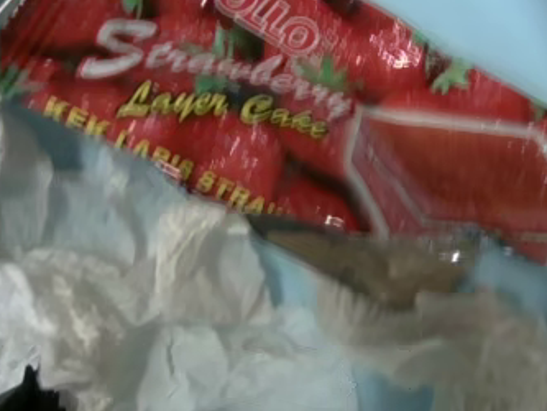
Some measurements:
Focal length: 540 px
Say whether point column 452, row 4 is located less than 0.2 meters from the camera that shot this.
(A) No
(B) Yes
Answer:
B
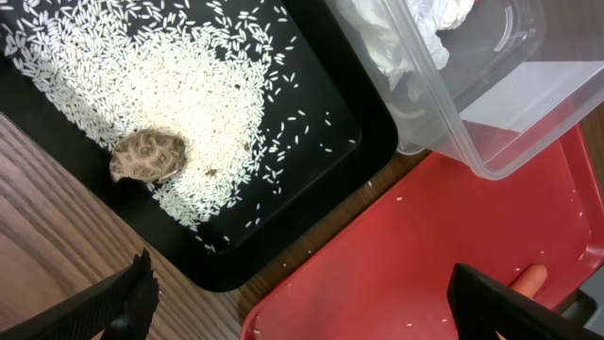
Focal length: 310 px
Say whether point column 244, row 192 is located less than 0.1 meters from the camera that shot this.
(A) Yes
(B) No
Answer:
B
